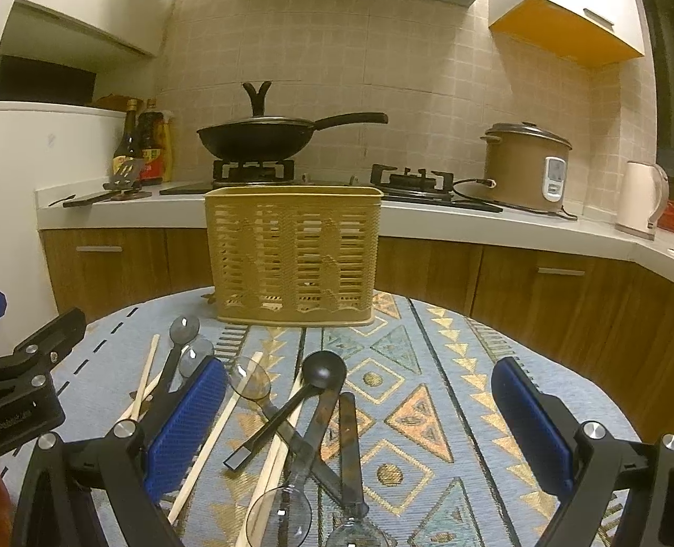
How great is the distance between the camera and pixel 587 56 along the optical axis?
0.781 metres

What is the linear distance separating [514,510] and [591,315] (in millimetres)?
704

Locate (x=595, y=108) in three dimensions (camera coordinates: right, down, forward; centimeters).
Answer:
(107.4, -70.7, 90.7)

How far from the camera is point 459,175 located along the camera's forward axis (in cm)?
106.5

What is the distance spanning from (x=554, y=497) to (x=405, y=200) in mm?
558

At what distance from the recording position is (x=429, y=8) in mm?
853

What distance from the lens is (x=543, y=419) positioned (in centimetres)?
6.7

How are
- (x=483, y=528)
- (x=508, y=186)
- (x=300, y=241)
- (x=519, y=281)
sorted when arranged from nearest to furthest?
(x=483, y=528) < (x=300, y=241) < (x=519, y=281) < (x=508, y=186)

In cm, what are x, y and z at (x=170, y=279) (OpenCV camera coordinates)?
(-32.9, 1.2, 58.2)

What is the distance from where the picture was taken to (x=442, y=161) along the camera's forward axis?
1.052 metres

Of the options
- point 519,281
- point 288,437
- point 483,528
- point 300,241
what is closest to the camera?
point 483,528

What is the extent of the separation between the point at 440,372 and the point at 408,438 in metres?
0.089

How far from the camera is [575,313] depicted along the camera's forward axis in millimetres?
613

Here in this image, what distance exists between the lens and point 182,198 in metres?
0.532

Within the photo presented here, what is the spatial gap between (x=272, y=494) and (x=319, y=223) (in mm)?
241

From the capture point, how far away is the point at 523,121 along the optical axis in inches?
38.84

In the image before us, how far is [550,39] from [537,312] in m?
1.058

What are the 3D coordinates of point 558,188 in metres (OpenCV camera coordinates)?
(0.602, -0.238, 0.718)

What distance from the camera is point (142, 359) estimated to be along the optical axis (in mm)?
278

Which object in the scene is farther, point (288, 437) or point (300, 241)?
point (300, 241)

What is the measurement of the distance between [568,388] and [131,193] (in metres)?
0.761

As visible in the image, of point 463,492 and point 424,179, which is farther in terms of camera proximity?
point 424,179

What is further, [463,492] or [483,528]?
[463,492]
